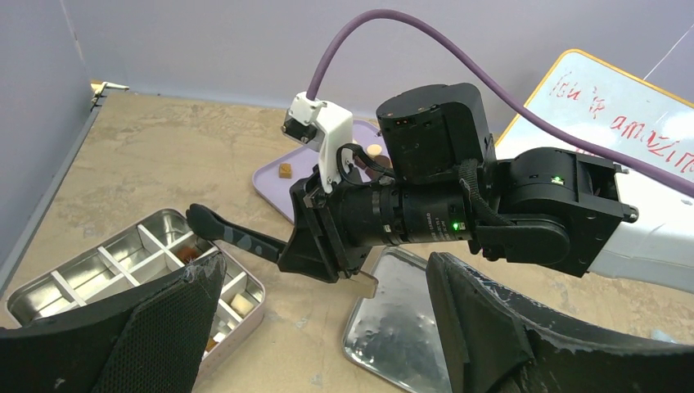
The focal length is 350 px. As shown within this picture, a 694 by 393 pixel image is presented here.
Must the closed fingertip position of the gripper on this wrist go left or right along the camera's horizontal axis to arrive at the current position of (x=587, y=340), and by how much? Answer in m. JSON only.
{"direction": "right", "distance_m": 0.050}

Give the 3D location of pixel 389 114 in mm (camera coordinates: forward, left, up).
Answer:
(238, -25, 58)

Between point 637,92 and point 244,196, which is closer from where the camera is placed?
point 244,196

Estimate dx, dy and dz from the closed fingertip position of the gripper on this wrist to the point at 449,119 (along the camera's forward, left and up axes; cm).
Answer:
(7.8, -7.0, 7.7)

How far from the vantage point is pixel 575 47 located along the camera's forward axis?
0.734 m

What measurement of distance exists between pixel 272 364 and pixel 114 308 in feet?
1.168

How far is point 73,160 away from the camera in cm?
53.7

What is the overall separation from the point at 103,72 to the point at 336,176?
23.84 inches

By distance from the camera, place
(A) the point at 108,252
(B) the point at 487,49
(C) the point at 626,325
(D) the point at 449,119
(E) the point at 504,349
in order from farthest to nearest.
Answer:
(B) the point at 487,49, (C) the point at 626,325, (A) the point at 108,252, (D) the point at 449,119, (E) the point at 504,349

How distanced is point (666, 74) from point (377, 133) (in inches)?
26.24

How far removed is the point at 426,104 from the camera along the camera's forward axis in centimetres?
23.0

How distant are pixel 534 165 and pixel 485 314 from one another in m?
0.179

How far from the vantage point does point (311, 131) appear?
0.279 metres

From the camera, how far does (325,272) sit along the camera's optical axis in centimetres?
33.7

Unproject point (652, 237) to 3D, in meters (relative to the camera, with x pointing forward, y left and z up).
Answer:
(0.207, -0.179, -0.023)

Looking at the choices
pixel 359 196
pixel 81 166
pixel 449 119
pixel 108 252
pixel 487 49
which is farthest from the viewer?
pixel 487 49

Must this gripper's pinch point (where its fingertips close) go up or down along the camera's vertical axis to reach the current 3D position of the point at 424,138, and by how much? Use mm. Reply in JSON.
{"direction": "up", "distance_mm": 66}

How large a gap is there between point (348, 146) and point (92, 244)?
0.368 m

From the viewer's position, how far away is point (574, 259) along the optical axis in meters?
0.227

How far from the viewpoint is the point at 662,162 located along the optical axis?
24.55 inches

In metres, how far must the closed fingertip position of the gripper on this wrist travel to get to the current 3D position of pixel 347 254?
0.160

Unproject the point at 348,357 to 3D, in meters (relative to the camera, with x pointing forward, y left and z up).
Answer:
(0.420, 0.005, -0.188)

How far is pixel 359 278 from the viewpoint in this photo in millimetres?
352

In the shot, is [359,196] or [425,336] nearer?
[359,196]

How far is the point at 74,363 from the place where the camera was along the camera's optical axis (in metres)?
0.067

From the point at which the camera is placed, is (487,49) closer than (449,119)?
No

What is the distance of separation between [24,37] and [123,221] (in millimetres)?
278
